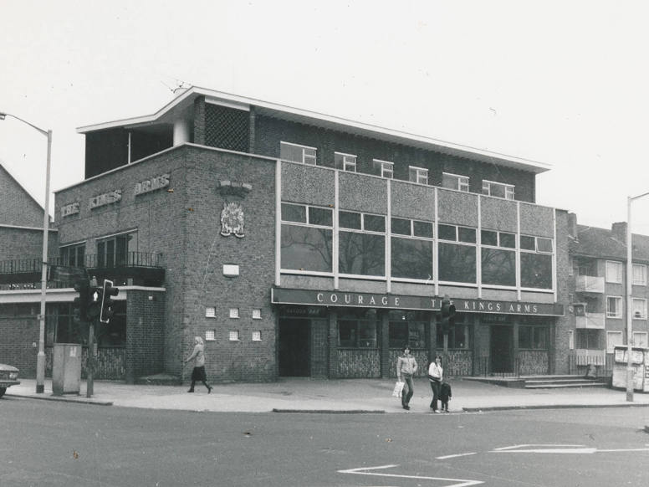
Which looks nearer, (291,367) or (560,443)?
(560,443)

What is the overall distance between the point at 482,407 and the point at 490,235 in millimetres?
14224

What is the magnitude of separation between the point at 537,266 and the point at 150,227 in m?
18.4

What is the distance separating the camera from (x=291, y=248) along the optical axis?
98.7ft

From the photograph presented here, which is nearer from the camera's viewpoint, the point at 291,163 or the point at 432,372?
the point at 432,372

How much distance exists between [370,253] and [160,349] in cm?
914

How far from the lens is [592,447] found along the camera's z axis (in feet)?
45.5

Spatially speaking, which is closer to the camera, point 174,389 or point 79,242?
point 174,389

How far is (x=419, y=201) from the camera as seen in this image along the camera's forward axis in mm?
34234

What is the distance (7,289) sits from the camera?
32.7 metres

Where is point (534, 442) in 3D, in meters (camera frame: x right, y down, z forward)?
(3.73, 3.52, 14.63)

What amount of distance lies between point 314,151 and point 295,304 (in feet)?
22.3

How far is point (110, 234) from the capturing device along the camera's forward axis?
32.1 meters

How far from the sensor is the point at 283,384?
28.7m

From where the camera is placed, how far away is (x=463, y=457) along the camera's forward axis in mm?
12242

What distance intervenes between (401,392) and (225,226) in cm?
916

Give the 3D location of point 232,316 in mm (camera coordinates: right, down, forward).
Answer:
(-3170, 2510, 28372)

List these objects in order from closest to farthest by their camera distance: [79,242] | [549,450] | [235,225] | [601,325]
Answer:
[549,450] → [235,225] → [79,242] → [601,325]

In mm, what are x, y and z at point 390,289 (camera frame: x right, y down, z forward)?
(2608, 1810, 32833)

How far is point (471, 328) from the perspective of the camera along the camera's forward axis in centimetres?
3597

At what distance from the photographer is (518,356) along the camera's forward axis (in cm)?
3721

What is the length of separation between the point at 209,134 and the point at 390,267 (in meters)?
8.96

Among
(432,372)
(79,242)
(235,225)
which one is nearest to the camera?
(432,372)
